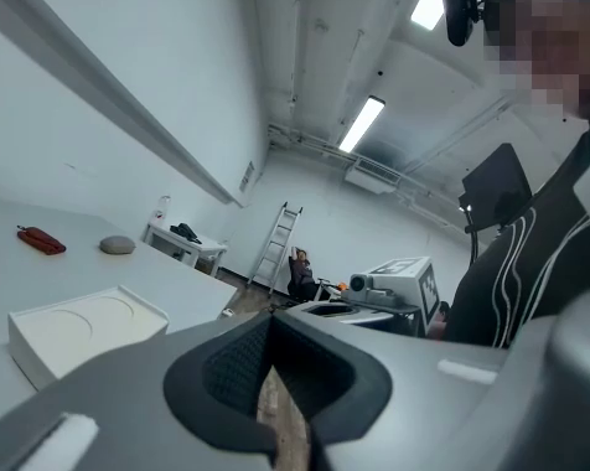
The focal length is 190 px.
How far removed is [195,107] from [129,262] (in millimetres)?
1273

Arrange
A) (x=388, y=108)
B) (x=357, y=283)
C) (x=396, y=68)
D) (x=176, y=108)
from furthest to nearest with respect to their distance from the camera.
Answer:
(x=388, y=108)
(x=396, y=68)
(x=176, y=108)
(x=357, y=283)

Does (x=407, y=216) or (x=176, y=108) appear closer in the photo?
(x=176, y=108)

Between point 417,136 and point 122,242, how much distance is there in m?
3.611

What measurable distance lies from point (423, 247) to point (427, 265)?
15.228 feet

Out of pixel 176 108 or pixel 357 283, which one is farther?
pixel 176 108

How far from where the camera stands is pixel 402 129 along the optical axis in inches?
97.65

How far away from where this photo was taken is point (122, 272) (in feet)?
1.526

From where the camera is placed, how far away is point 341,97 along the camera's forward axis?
7.152 ft

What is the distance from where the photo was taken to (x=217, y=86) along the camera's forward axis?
1268mm

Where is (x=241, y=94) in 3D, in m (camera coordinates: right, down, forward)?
(-0.571, -1.568, 1.705)

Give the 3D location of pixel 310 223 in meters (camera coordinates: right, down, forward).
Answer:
(0.320, -0.240, 3.832)

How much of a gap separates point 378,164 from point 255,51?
2.460 m

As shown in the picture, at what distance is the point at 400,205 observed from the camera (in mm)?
3958

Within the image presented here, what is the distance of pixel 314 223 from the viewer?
383.6 centimetres

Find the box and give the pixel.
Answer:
(83, 329)

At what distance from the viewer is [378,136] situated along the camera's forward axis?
2.842 metres

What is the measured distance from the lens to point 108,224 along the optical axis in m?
0.752
